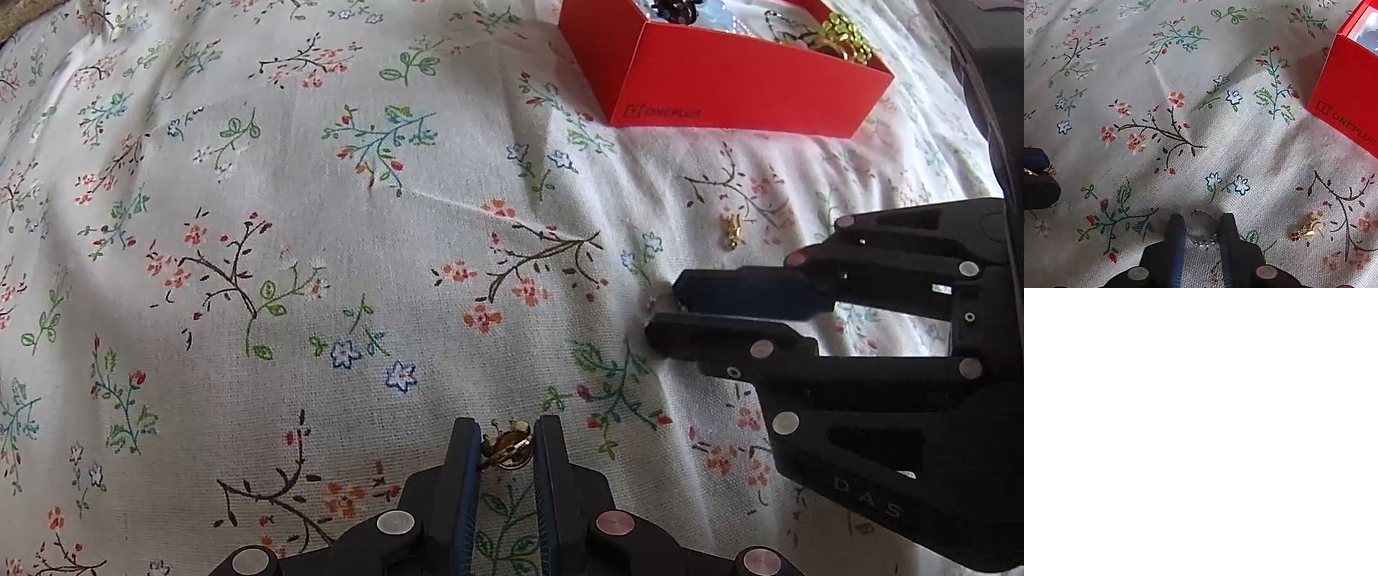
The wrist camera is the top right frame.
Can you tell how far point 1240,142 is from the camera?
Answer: 5 in
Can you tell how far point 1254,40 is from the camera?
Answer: 7 in
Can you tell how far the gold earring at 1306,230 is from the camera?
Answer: 5 in
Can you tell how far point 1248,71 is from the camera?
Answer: 6 in
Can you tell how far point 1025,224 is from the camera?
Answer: 4 in
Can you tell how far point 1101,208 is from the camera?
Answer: 5 in
